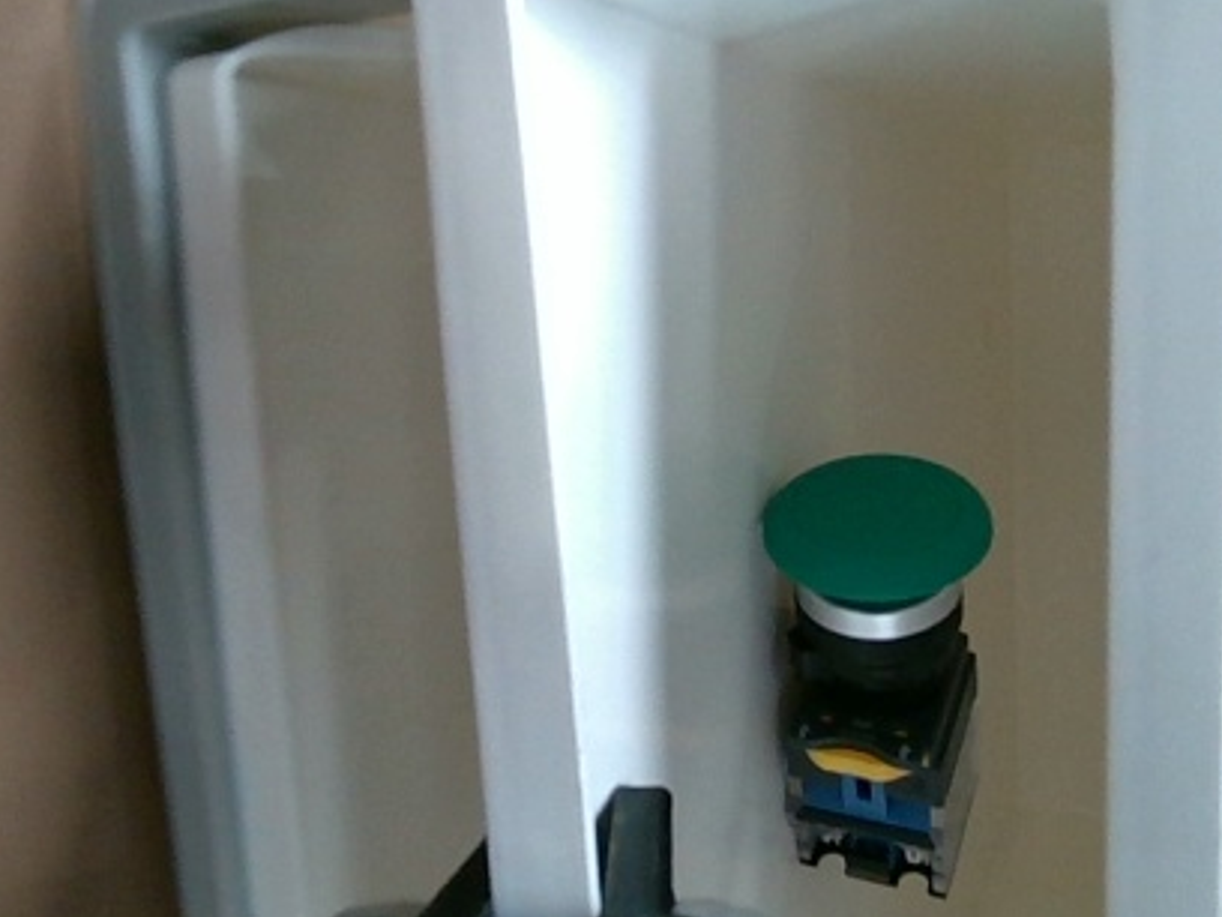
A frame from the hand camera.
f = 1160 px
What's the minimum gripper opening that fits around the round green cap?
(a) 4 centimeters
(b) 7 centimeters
a
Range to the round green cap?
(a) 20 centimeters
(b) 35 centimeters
a
